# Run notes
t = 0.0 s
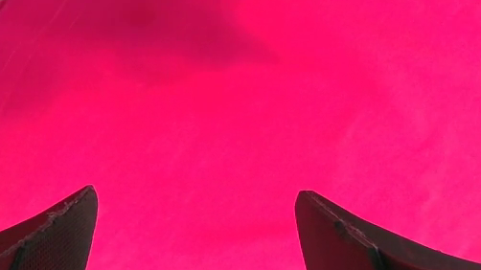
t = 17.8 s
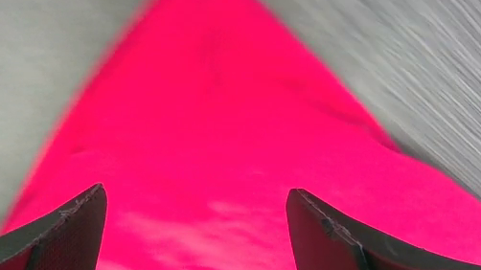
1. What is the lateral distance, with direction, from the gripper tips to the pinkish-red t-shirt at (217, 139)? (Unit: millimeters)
9 right
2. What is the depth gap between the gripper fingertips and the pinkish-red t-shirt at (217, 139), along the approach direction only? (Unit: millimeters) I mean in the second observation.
59
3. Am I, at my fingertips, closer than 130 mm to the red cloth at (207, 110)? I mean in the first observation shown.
yes
